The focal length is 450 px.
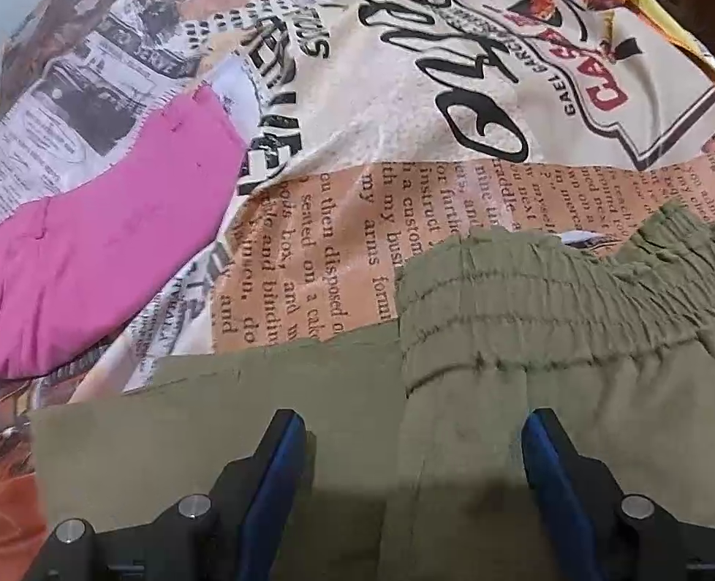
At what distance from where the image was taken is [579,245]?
0.740 ft

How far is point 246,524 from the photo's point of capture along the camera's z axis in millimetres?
74

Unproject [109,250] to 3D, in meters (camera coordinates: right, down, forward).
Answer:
(-0.173, -0.028, 0.276)

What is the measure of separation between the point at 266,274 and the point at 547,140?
18.3cm

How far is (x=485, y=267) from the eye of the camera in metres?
0.145

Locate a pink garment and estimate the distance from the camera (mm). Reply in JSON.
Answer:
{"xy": [104, 244], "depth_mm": 281}

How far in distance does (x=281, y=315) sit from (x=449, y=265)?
0.290 feet

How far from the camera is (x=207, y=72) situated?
35.2cm

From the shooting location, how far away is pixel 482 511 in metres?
0.100

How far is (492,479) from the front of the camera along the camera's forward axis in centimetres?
10.5

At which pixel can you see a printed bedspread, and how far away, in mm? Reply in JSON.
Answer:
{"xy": [484, 91], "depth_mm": 240}

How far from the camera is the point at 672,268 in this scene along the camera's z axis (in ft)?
0.468

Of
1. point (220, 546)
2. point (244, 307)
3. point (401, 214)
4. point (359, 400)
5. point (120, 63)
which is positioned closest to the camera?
point (220, 546)

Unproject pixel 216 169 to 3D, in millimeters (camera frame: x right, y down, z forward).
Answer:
(-90, -76, 268)

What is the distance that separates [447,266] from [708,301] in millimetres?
100

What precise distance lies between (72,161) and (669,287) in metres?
0.465

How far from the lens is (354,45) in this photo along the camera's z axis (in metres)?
0.274

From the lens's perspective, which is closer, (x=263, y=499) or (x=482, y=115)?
(x=263, y=499)
